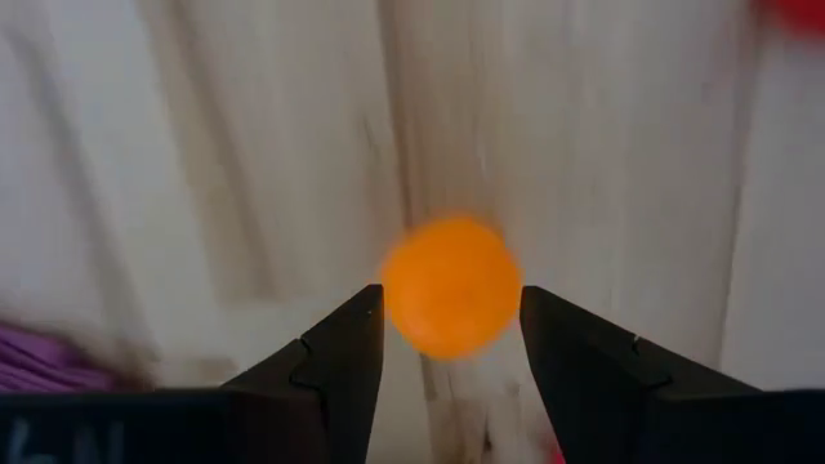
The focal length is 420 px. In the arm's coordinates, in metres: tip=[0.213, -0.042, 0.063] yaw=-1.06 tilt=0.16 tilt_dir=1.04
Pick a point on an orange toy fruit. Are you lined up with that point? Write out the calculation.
Orange toy fruit: at (450, 284)
Spot straight below the gripper: (453, 264)
Error right in the picture ~ -0.001 m
Error up in the picture ~ -0.006 m
Picture right, in the arm's axes = (cos(yaw), sin(yaw)) = (cos(-1.06), sin(-1.06)) = (0.489, -0.872)
Picture up, in the arm's axes = (-sin(yaw), cos(yaw)) = (0.872, 0.489)
Move = error right * picture right + error up * picture up = -0.001 * (0.489, -0.872) + (-0.006) * (0.872, 0.489) = (-0.006, -0.002) m
Target = tip + move = (0.213, -0.042) + (-0.006, -0.002) = (0.207, -0.044) m
Distance to move = sqrt((-0.006)**2 + (-0.002)**2) = 0.006 m
Lined up (within 0.02 m)? 0.006 < 0.02, so yes
